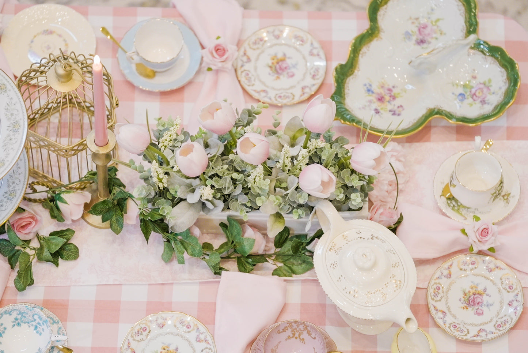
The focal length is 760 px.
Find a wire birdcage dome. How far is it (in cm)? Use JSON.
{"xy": [61, 116], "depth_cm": 140.1}
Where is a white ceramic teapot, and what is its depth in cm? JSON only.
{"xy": [364, 273], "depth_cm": 113.3}
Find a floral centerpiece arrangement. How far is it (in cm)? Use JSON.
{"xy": [245, 178], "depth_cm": 118.1}
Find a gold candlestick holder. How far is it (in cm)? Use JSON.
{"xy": [102, 177], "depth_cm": 126.1}
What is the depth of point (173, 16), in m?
1.484
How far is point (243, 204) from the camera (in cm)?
121.1
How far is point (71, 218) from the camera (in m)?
1.306
